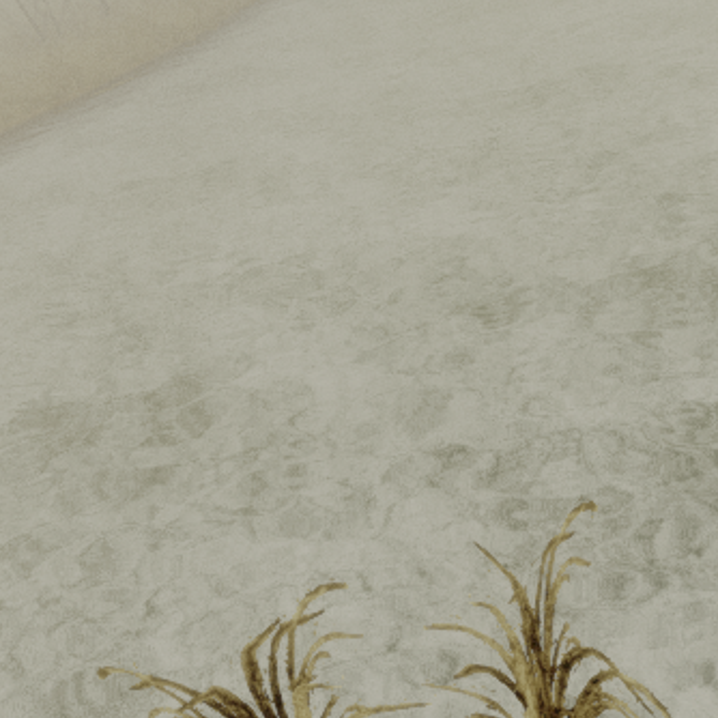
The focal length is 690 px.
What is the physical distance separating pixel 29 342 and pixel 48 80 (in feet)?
31.1

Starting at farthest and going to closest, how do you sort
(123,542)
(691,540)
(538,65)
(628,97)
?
(538,65)
(628,97)
(123,542)
(691,540)

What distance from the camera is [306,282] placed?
22.8 ft

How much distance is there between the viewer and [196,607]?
400 centimetres

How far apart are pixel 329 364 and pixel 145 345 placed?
2.02 metres

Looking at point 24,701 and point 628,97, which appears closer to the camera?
point 24,701

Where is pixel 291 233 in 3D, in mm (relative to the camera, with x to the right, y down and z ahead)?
(-751, -1346, 7944)

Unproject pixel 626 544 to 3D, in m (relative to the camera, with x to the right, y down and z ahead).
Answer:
(1.49, 1.04, 3.70)

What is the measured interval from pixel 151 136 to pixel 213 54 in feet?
15.3

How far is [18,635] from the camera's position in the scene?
162 inches

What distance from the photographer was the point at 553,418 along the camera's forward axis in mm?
4646

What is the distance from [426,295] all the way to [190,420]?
2343 millimetres

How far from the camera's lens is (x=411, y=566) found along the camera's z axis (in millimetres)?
3895

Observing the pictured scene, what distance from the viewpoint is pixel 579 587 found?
354 centimetres

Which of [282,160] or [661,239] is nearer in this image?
[661,239]

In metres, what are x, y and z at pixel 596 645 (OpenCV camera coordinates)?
(1.19, 1.44, 3.25)

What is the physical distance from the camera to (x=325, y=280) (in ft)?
22.7

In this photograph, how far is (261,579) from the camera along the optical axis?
4061mm

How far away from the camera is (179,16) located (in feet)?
54.9

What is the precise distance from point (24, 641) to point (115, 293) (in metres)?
4.39

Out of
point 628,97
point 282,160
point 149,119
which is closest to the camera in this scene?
point 628,97

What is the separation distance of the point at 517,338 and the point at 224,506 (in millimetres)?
2590

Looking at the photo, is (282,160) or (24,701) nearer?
(24,701)
